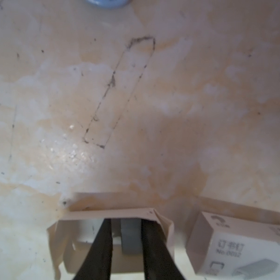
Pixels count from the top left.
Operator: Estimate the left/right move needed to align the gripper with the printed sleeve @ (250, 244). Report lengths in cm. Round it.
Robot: Right 6 cm
